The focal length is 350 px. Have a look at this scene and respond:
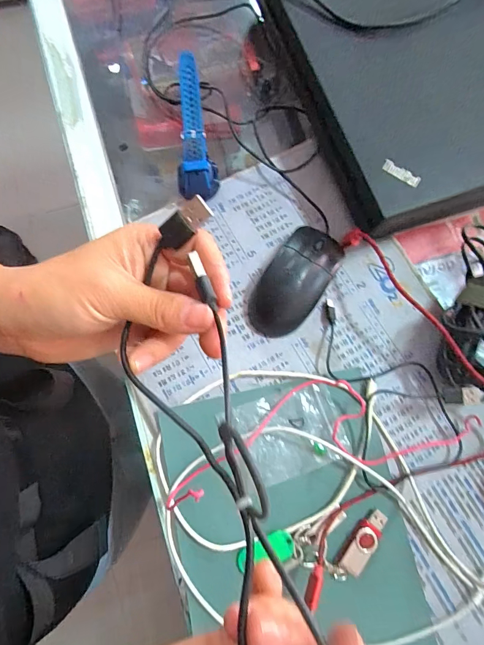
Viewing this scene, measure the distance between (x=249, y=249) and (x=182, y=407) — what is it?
164mm

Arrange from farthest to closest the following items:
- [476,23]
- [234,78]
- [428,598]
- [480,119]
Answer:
1. [234,78]
2. [480,119]
3. [476,23]
4. [428,598]

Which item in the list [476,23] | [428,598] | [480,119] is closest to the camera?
[428,598]

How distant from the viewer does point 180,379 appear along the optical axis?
32.1cm

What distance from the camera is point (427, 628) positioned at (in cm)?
27.7

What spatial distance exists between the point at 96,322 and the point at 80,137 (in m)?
0.327

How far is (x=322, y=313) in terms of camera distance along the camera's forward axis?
13.28 inches

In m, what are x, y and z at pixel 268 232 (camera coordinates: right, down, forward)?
(0.026, -0.091, 0.354)

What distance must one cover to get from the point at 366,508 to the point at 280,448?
0.280 feet

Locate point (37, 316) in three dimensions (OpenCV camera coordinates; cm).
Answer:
(-9.4, -0.3, 16.1)

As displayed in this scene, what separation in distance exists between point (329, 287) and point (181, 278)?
19.1cm

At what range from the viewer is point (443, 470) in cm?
30.8

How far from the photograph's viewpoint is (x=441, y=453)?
1.017 ft

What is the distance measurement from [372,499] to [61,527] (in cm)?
25.5

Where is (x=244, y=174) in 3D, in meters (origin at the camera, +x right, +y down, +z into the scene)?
(0.002, -0.154, 0.365)

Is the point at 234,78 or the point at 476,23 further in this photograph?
the point at 234,78

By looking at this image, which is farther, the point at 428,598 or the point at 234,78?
the point at 234,78

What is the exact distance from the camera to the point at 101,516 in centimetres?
32.3

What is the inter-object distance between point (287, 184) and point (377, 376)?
0.211 meters

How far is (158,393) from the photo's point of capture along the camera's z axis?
1.036 feet

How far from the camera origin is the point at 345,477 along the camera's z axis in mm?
299

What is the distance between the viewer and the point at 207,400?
0.312 metres

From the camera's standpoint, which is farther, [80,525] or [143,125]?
[143,125]
